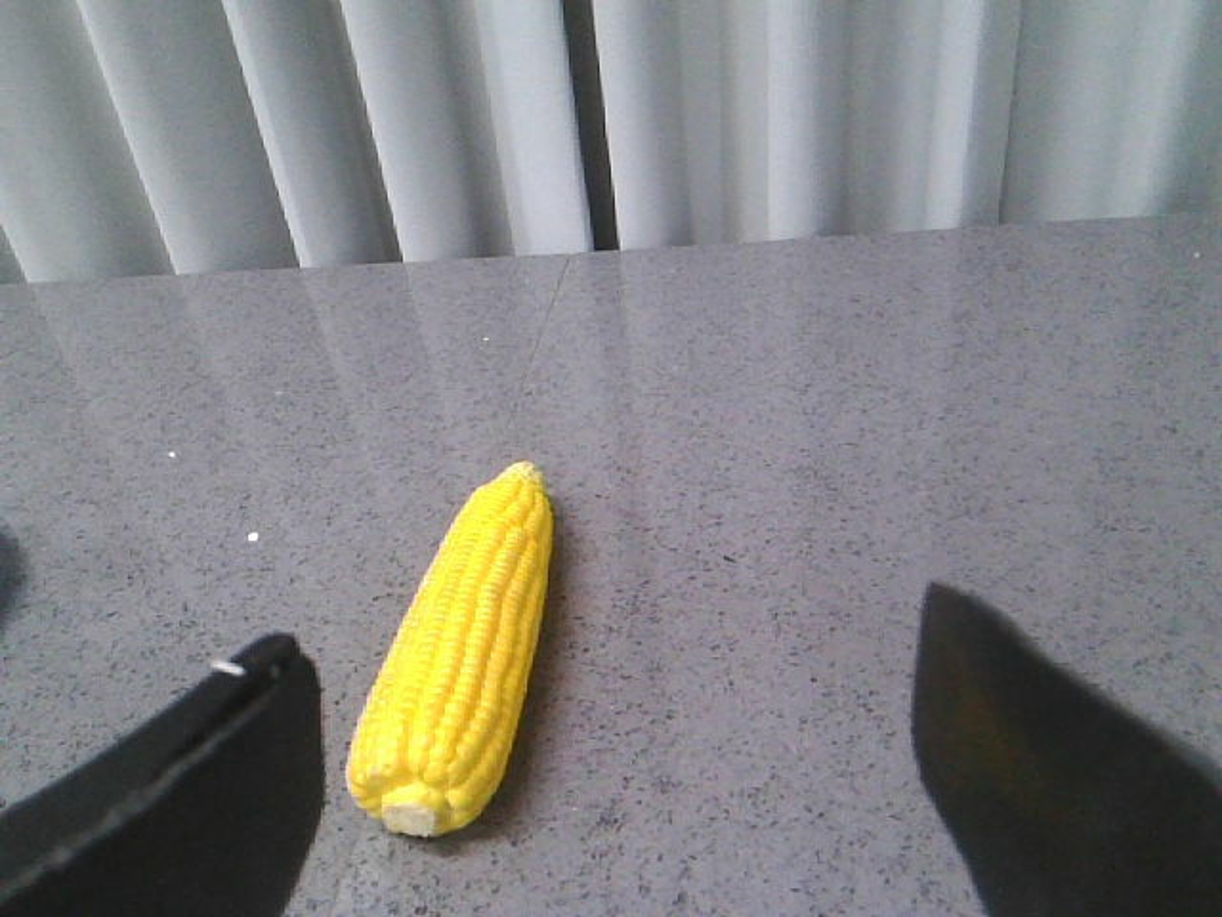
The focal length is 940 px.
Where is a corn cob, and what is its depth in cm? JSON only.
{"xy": [461, 650], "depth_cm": 32.1}
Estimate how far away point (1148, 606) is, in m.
0.364
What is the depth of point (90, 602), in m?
0.433
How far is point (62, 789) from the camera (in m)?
0.080
